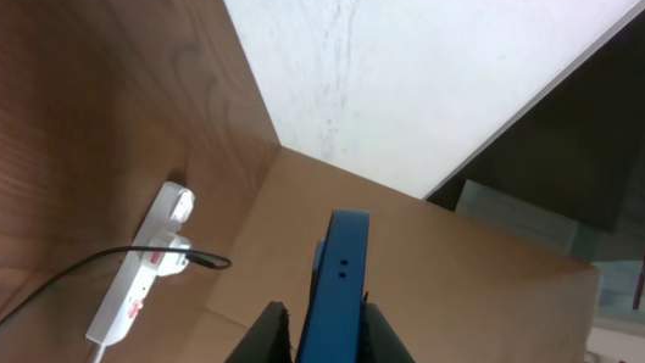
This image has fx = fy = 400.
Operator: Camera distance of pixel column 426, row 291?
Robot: 837 millimetres
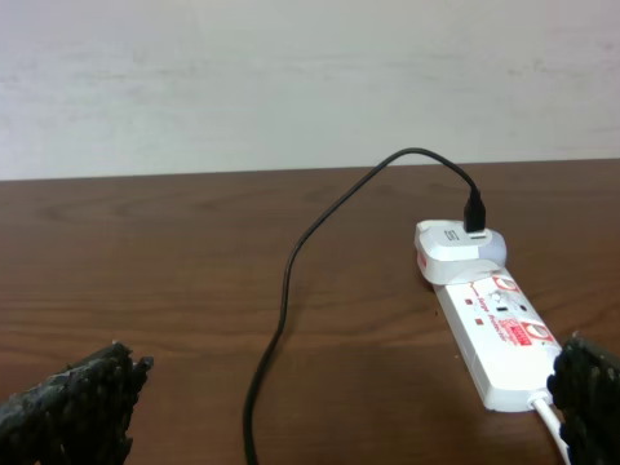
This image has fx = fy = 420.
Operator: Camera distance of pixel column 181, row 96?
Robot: 565 millimetres
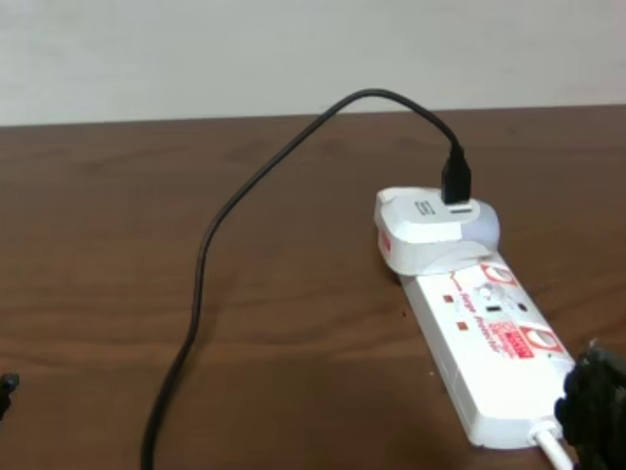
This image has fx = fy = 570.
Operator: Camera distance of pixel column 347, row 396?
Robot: 308 millimetres
